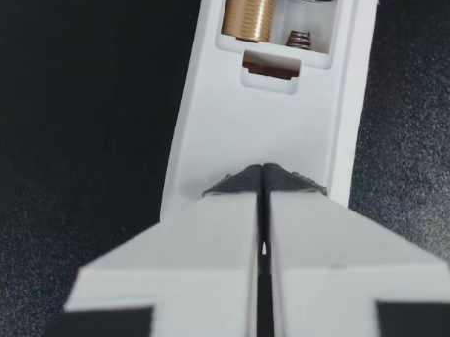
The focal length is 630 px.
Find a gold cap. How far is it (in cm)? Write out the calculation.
Location: (250, 6)
Endpoints: (227, 7), (273, 16)
Apparent span = sqrt((273 - 227)^2 + (16 - 7)^2) = 47 px
Real span ≈ 1.3 cm
Depth = focal length * real span / apparent span = 630 * 1.3 / 47 = 17.4 cm
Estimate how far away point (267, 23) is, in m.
0.177
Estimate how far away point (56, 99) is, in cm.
19.0
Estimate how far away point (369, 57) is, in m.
0.197
